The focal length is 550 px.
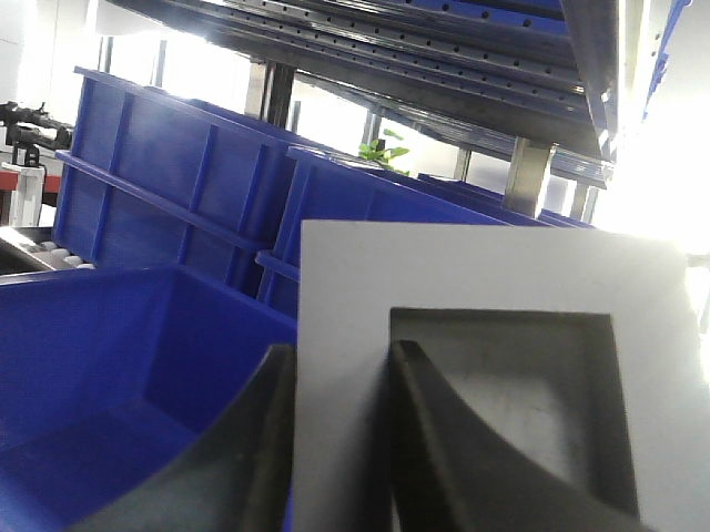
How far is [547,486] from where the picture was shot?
0.070m

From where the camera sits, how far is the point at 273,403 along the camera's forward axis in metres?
0.091

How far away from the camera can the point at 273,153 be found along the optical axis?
0.798 metres

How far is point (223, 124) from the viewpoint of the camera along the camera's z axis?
2.721 ft

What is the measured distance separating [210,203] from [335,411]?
776mm

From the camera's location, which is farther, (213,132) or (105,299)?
(213,132)

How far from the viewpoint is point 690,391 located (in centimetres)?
12.1

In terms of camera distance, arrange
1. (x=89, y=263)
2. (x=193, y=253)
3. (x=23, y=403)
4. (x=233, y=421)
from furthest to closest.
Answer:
(x=89, y=263)
(x=193, y=253)
(x=23, y=403)
(x=233, y=421)

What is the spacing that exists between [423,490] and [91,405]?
1.951ft

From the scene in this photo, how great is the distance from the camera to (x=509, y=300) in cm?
12.6

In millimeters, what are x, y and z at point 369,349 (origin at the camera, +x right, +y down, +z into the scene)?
(6, 23, 119)

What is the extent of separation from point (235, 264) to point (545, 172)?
0.565m

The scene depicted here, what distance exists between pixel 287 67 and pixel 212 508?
1.264 m

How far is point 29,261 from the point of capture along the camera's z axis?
2.968 ft

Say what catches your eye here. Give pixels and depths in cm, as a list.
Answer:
- blue bin [90, 355]: 56.9 cm

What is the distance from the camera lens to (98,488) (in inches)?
19.87

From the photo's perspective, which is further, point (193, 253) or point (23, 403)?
point (193, 253)

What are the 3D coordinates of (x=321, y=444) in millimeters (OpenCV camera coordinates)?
(-4, 41, 111)
